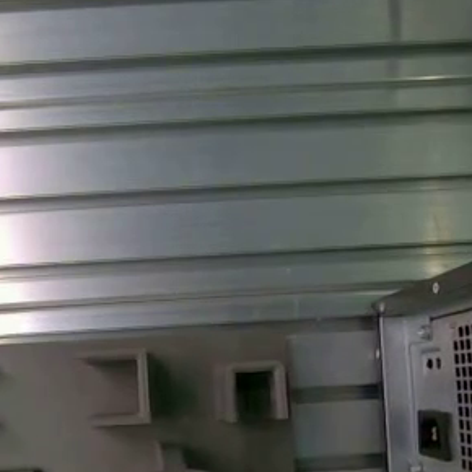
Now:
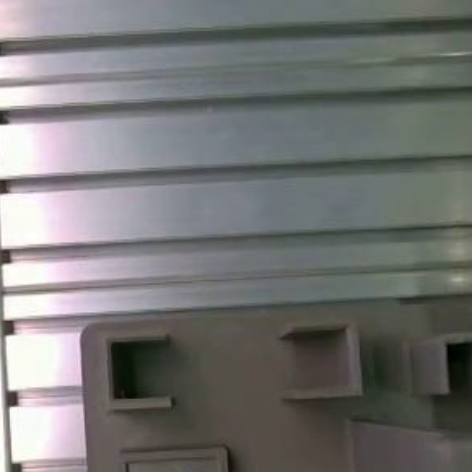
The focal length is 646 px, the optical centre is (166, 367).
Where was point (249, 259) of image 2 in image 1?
[68, 287]
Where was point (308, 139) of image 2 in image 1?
[127, 169]
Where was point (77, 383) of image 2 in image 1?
out of view
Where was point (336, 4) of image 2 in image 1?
[156, 37]
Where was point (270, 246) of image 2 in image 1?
[89, 274]
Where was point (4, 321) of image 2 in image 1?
out of view
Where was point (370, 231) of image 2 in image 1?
[187, 260]
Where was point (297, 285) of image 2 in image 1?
[114, 312]
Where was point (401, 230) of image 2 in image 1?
[217, 258]
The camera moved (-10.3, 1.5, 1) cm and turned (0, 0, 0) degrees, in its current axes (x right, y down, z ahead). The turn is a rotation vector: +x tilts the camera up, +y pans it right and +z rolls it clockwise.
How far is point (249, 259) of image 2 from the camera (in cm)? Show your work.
In image 1: (68, 287)
Lens distortion: small
With the camera's turn undone = (68, 287) rotated by (0, 0, 0) degrees = (68, 287)
Shift in x = 68 - 249 = -181 px
Pixels from centre = 68 - 166 = -98 px
Depth = (focal length · move right - pixels from centre · move ahead) / shift = (646 · (-10.3) - (-98) · 1) / (-181) = (-6653.8 - (-98)) / (-181) = -6555.8 / (-181) = 36.2 cm
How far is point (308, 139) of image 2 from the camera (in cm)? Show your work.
In image 1: (127, 169)
Lens distortion: small
With the camera's turn undone = (127, 169) rotated by (0, 0, 0) degrees = (127, 169)
Shift in x = 127 - 308 = -181 px
Pixels from centre = 127 - 166 = -39 px
Depth = (focal length · move right - pixels from centre · move ahead) / shift = (646 · (-10.3) - (-39) · 1) / (-181) = (-6653.8 - (-39)) / (-181) = -6614.8 / (-181) = 36.5 cm
